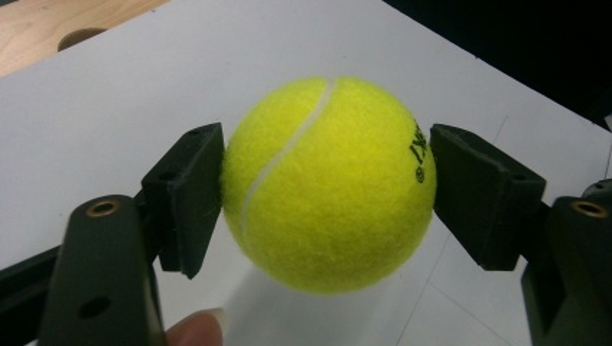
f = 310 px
Which is the more faraway one, the ball or the counter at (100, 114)? -> counter
how wide would u say the ball is
Report lengths in cm. Leave out the unit. -> 6.5
